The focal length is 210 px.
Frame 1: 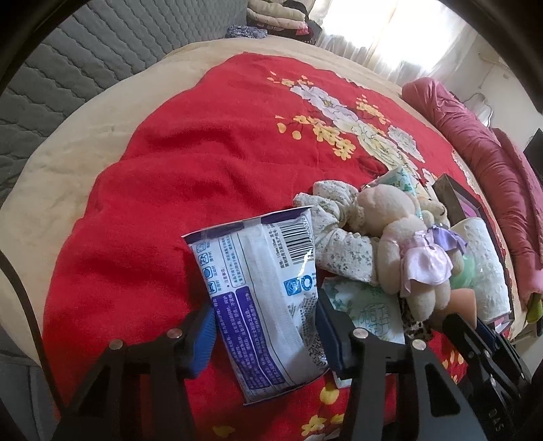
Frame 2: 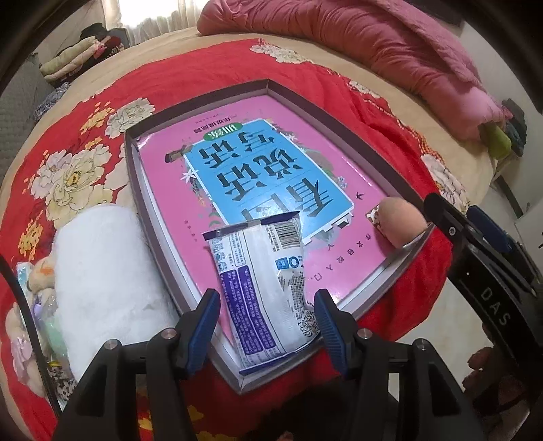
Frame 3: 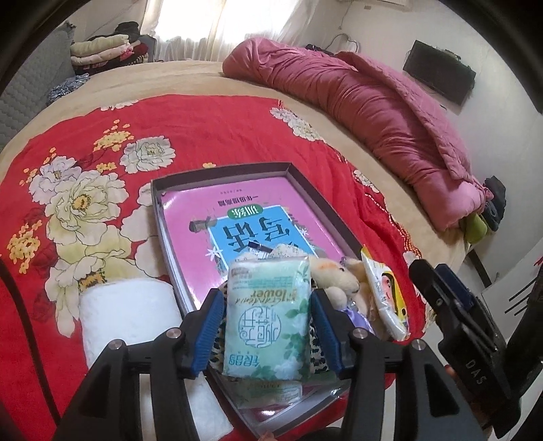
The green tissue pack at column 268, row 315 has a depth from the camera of 113 mm.
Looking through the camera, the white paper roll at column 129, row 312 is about 108 mm away.
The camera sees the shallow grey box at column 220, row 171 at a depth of 284 mm.
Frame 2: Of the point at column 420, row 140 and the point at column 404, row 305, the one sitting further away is the point at column 420, row 140.
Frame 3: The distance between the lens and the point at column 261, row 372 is 99 mm.
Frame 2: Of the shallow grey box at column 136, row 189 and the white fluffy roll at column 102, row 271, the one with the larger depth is the shallow grey box.
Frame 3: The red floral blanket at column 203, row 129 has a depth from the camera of 398 mm.
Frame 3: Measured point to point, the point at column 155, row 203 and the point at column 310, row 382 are 245 mm apart.
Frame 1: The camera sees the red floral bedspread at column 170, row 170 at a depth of 155 mm.
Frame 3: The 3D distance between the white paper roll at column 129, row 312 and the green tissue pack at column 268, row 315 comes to 91 mm.
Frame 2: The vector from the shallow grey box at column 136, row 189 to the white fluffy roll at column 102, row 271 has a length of 101 mm.
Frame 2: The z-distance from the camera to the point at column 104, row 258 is 95 mm.
